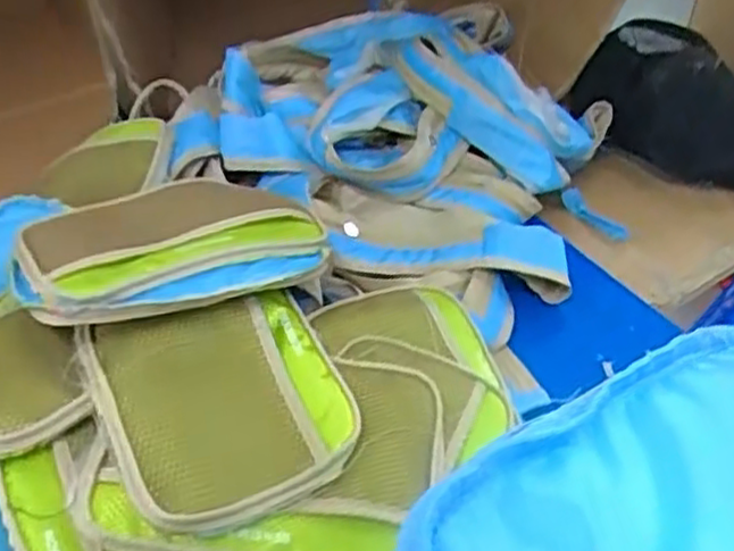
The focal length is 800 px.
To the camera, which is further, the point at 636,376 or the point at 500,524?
the point at 636,376

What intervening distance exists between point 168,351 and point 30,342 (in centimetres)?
8.7

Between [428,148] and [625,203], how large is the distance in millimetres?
247

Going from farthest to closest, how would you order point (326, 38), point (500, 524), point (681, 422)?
point (326, 38) > point (681, 422) > point (500, 524)

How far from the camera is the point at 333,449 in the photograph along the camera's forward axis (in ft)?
1.54

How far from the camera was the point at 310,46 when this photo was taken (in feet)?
2.90

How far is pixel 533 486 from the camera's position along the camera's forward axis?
22.5 centimetres

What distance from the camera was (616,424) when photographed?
251mm

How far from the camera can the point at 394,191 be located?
2.336ft

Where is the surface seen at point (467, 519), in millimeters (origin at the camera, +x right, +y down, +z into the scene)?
(26, 64, 211)

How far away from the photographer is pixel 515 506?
0.22 m

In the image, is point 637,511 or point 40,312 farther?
point 40,312

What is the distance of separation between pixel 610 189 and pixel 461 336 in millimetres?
342

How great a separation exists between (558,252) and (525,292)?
1.88 inches

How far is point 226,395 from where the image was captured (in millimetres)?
494

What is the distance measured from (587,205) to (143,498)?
1.861ft

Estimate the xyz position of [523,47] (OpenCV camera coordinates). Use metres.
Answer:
(0.212, -0.310, 1.060)

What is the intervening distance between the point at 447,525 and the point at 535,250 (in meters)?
0.50

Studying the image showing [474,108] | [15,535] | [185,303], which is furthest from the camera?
[474,108]

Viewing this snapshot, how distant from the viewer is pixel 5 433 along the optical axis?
0.46m

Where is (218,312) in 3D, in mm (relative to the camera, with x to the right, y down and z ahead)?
(-93, 23, 511)

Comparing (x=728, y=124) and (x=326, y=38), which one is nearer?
(x=728, y=124)

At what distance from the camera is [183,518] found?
0.44m
